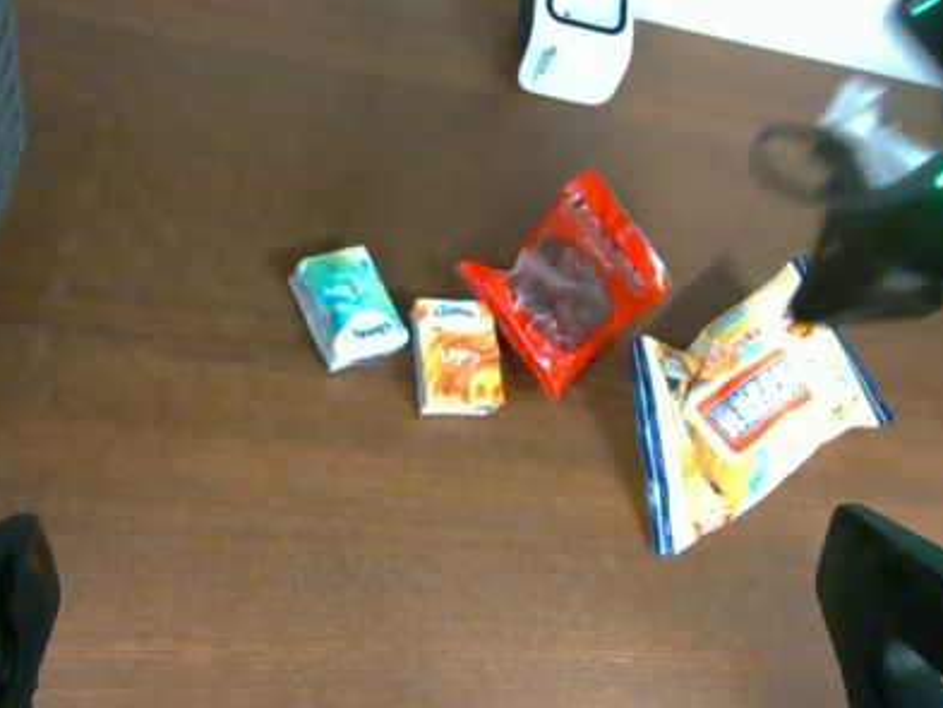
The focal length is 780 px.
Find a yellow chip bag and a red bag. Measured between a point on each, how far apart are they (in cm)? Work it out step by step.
Yellow chip bag: at (764, 392), depth ≈ 53.4 cm
Red bag: at (589, 279), depth ≈ 56.7 cm
Gap across the image ≈ 13.9 cm
Depth gap = 56.7 - 53.4 = 3.3 cm
Total distance = sqrt(gap across the image^2 + depth gap^2) = sqrt(13.9^2 + 3.3^2) = 14.3 cm
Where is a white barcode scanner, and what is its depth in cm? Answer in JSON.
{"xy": [577, 15], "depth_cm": 65.3}
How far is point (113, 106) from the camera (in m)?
0.563
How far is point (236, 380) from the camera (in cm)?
48.4
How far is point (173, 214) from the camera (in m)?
0.531
